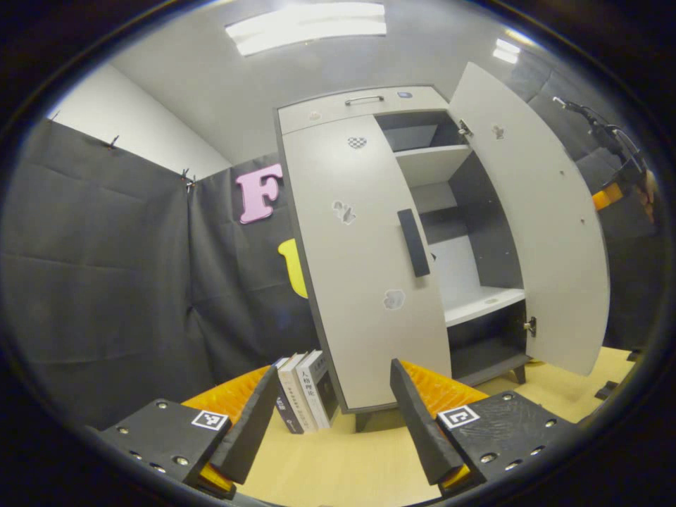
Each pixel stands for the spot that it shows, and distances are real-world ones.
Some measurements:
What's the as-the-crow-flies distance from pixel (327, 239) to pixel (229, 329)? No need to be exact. 0.89 m
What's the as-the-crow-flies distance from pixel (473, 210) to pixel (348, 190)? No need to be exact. 0.43 m
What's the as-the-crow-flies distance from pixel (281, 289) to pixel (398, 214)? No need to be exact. 0.80 m
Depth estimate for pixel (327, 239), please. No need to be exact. 0.48 m
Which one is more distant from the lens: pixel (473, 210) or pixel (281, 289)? Pixel (281, 289)
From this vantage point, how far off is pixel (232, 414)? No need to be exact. 0.07 m
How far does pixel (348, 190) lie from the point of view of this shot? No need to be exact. 0.48 m
